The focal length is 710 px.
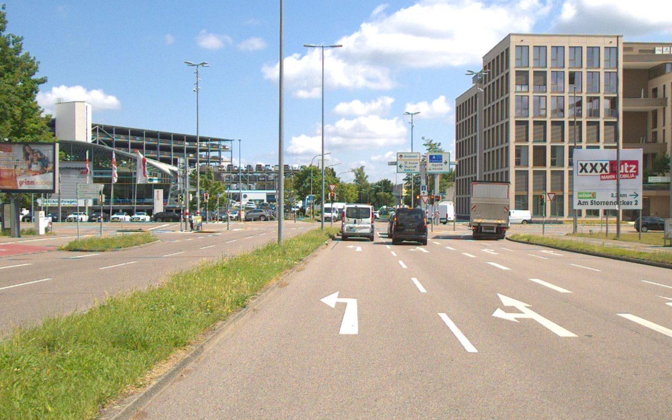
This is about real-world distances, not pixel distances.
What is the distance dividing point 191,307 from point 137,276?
765 centimetres

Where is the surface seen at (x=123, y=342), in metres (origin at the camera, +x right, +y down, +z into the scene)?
(-2.14, 1.27, 7.21)

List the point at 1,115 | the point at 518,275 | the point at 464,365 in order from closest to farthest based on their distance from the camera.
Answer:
the point at 464,365 < the point at 518,275 < the point at 1,115

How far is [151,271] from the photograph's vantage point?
1847 centimetres

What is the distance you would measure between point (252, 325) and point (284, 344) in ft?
5.02

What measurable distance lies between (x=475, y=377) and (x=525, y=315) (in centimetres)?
435

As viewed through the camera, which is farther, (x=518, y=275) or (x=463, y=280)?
(x=518, y=275)

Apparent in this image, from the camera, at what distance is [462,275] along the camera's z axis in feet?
57.8

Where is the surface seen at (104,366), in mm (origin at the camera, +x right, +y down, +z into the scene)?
(-1892, 1224, 5868)

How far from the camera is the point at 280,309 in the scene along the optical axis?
11442mm

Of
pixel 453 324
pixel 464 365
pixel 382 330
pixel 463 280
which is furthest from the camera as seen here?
pixel 463 280

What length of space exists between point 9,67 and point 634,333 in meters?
50.9

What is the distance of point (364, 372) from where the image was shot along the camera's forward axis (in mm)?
6888

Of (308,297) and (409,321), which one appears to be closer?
(409,321)

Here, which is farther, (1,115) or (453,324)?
(1,115)

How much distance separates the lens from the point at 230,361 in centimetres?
749

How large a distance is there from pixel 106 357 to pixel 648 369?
5168 millimetres

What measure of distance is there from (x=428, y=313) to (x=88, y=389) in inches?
264

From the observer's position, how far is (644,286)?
15337 millimetres

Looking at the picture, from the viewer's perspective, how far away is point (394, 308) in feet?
37.7

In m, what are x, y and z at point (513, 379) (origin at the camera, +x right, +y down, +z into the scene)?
(1.70, 1.54, 6.71)

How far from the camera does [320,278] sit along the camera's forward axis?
654 inches

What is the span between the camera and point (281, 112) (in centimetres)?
2387
